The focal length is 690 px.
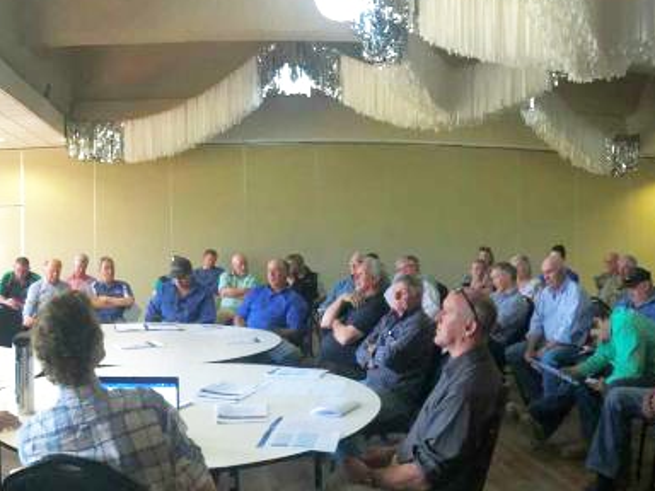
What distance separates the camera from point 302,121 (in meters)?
10.4

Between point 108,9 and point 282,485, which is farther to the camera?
point 108,9

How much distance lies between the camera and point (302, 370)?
367 cm

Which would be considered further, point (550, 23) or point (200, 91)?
point (200, 91)

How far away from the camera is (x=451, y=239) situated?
1102cm

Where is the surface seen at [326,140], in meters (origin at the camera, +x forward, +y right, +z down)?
(10.51, -0.02, -1.59)

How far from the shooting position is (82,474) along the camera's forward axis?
1670 mm

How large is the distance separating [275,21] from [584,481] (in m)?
4.81

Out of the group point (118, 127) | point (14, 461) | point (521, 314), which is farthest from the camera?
point (118, 127)

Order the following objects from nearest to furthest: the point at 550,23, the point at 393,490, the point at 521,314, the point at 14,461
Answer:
the point at 393,490 < the point at 550,23 < the point at 14,461 < the point at 521,314

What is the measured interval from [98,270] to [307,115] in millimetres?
3963

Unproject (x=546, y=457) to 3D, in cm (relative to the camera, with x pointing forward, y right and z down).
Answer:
(468, 150, 145)

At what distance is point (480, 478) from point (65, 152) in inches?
372

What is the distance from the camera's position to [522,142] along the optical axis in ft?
36.5

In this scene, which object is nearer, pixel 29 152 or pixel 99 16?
pixel 99 16

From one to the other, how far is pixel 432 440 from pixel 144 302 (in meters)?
8.62

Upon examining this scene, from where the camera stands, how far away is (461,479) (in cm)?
242

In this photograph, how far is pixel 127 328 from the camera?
5.81 meters

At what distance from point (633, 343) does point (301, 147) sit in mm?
7155

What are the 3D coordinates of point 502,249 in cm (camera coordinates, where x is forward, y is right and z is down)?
(1127, 286, 7)

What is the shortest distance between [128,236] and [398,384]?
24.4ft

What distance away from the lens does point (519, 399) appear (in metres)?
6.47

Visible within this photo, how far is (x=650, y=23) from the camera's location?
164 inches
